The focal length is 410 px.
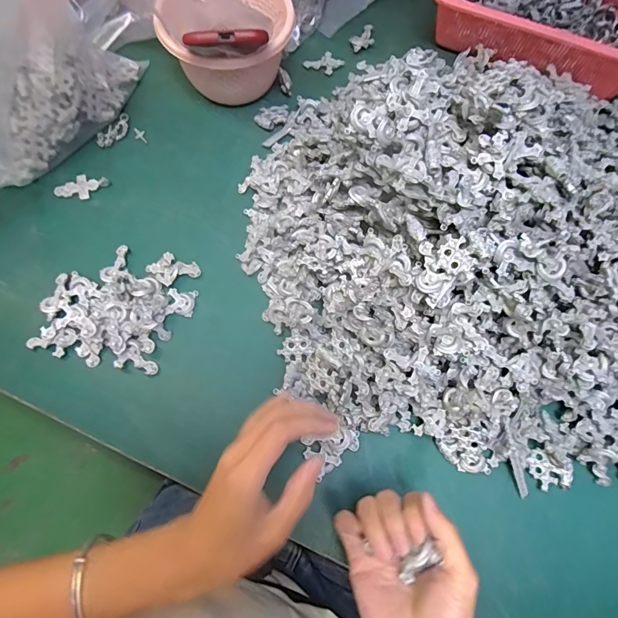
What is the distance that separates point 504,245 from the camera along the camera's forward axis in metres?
0.334

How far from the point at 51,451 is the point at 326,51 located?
3.498 feet

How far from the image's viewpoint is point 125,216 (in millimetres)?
450

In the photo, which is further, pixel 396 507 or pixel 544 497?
pixel 544 497

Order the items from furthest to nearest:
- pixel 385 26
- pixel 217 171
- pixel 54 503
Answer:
pixel 54 503
pixel 385 26
pixel 217 171

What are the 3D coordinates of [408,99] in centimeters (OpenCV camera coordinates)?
(8.1, -17.2, 33.4)

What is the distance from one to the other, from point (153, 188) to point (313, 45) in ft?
0.981

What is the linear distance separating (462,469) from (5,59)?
0.566 m

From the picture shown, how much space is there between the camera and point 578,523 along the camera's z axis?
368 millimetres

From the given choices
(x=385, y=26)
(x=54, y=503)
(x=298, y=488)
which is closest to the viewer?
(x=298, y=488)

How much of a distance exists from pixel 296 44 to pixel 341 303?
38.7 centimetres

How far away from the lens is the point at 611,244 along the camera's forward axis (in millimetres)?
366

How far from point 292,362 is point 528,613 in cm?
29.1

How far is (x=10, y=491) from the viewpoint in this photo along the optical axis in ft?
3.307

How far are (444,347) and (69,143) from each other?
0.464m

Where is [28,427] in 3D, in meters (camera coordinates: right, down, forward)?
(-0.702, 0.296, 1.019)

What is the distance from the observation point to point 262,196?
45.5 cm

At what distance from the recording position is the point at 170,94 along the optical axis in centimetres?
50.8

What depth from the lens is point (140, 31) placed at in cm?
53.6

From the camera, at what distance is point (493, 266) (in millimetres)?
344

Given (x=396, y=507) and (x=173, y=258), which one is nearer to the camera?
(x=396, y=507)

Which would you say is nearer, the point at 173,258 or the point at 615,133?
the point at 173,258

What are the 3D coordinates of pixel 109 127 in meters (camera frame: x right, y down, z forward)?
(-0.240, -0.217, 0.488)
